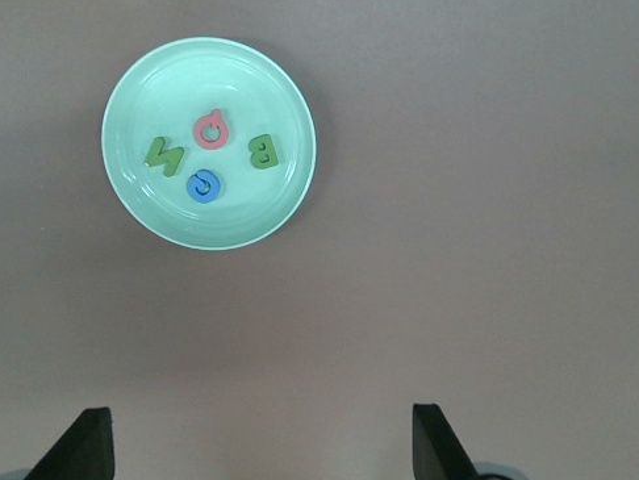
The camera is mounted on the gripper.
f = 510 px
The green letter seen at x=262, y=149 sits 35.1 centimeters from the gripper's fingertips.
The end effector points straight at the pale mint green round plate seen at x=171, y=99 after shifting 10.2 centimeters to the left and 14.4 centimeters up.
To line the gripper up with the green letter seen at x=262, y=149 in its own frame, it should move 1.8 centimeters to the left and 9.8 centimeters up.
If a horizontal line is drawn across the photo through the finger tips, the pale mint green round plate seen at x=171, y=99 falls above it.
